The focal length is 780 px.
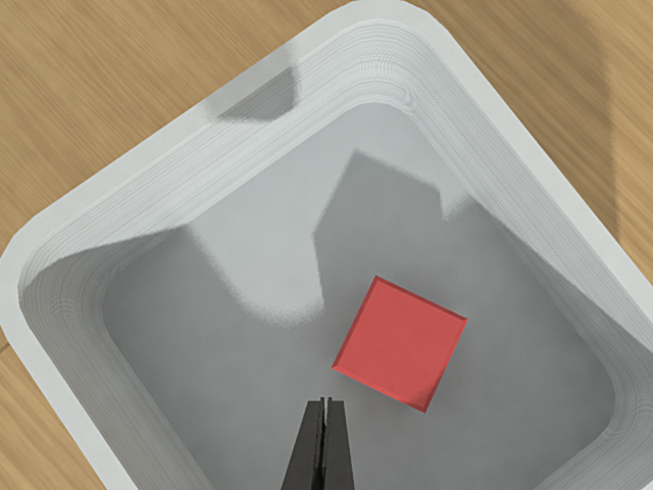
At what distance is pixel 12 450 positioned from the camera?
0.28 metres

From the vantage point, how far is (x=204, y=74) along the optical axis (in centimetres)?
98.6

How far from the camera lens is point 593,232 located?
0.21 m

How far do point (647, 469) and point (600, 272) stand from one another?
0.05 metres

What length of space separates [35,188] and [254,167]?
77.0cm

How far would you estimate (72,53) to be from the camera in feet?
3.27

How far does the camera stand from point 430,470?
265 mm

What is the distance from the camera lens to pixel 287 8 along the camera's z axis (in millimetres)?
996

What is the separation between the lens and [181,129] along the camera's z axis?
21.6 centimetres

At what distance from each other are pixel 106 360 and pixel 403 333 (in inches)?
3.73

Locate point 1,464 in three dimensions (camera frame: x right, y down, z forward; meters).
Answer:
(-0.111, 0.075, 0.274)

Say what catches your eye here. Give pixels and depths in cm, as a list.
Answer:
- cube (399, 343): 24.1 cm
- bin (283, 251): 27.9 cm

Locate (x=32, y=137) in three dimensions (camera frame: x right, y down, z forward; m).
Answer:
(-0.360, -0.132, 0.982)

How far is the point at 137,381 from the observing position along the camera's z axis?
0.885 feet
